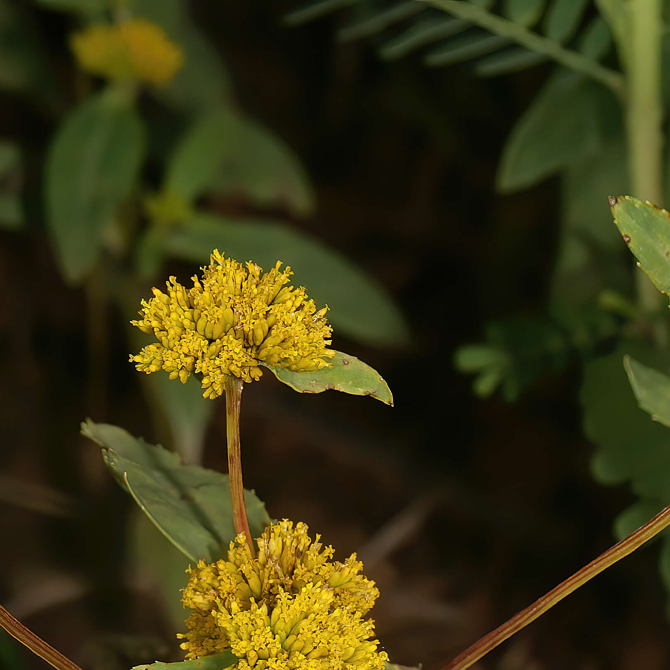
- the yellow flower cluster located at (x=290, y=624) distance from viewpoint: 0.17 metres
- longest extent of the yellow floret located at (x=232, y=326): 0.02 metres
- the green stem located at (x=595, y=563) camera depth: 0.18 metres
